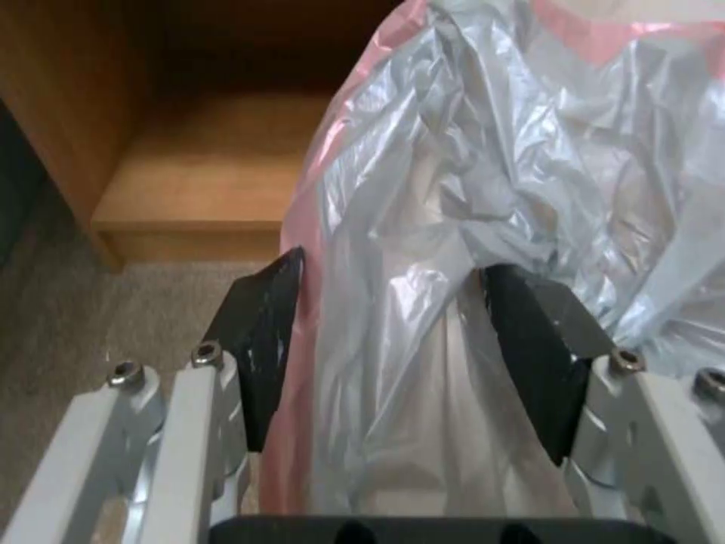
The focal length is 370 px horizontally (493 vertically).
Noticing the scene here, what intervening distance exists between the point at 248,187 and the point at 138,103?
197 millimetres

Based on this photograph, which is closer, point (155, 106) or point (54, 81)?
point (54, 81)

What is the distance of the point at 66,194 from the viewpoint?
0.38 m

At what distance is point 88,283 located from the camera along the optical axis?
0.44 meters

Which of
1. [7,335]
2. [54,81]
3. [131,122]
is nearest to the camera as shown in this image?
[54,81]

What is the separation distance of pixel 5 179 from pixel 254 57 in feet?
1.10

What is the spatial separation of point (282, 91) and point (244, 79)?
6.4cm

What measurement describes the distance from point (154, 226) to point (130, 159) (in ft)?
0.30

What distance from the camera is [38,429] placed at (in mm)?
358

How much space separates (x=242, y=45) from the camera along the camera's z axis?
1.881 feet

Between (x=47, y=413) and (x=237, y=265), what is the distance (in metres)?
0.22

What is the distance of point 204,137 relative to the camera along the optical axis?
0.47 m

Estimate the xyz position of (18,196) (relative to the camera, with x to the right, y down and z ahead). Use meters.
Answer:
(-0.433, -0.072, 0.458)

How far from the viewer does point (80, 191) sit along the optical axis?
0.39 metres

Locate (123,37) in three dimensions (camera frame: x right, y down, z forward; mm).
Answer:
(-296, -219, 451)

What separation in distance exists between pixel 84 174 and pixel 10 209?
144mm

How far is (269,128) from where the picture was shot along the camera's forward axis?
47.8 cm

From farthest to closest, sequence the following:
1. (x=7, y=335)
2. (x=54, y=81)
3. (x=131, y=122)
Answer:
(x=131, y=122) → (x=7, y=335) → (x=54, y=81)

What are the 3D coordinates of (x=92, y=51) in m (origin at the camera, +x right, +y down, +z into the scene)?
(-0.297, -0.183, 0.400)

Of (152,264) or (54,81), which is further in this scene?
(152,264)

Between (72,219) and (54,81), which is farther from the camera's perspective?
(72,219)

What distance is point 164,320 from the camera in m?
0.42

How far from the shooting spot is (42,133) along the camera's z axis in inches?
13.37
